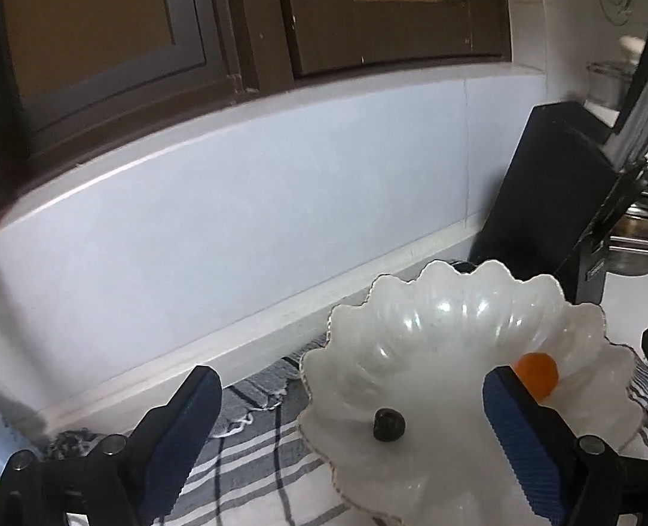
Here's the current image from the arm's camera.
ok so the spot at 147,483 and the spot at 104,208, which one is further away from the camera in this shot
spot at 104,208
Would you say the spot at 366,46 or the spot at 177,516 is farther from the camera?
spot at 366,46
How far is it from the spot at 177,516 over to the spot at 147,483, in cm? No need to be exact. Just the number.
27
